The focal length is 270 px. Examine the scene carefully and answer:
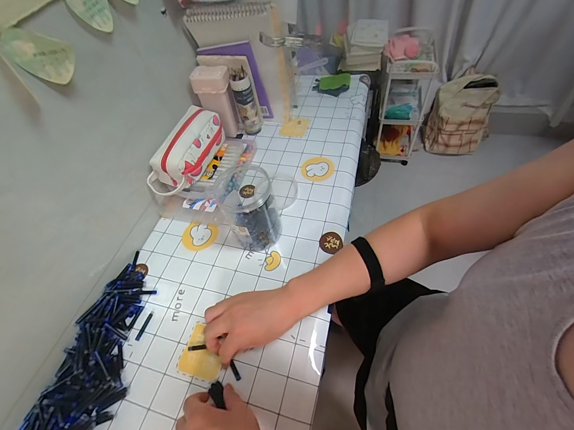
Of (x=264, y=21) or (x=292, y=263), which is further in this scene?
(x=264, y=21)

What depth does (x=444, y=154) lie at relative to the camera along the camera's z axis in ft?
5.525

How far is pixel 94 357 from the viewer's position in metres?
0.456

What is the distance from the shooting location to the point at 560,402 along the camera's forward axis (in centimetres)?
18.5

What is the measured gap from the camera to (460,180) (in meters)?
1.629

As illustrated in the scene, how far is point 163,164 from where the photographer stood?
56.8 centimetres

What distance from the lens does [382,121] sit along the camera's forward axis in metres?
1.492

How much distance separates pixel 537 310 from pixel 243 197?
0.541m

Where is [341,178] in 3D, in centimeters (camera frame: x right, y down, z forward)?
(13.1, -8.8, 65.6)

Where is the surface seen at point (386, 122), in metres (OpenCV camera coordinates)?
(0.543, -0.503, 1.484)

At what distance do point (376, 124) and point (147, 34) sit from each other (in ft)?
4.350

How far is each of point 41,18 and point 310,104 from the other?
63.7cm

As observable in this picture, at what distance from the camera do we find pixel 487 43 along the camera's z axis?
156.8cm

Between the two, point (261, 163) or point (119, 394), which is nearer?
point (119, 394)

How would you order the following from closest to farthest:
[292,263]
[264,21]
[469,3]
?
[292,263] < [264,21] < [469,3]

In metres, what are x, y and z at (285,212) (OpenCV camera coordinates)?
(-0.003, -0.006, 0.605)

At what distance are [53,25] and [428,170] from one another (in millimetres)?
1767

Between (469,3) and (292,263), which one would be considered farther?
(469,3)

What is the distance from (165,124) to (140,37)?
16.4 cm

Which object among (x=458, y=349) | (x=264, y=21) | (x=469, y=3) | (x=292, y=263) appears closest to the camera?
(x=458, y=349)

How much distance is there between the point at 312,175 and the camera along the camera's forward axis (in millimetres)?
666

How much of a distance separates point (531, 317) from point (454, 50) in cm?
188.5

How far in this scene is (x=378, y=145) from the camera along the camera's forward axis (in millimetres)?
1700
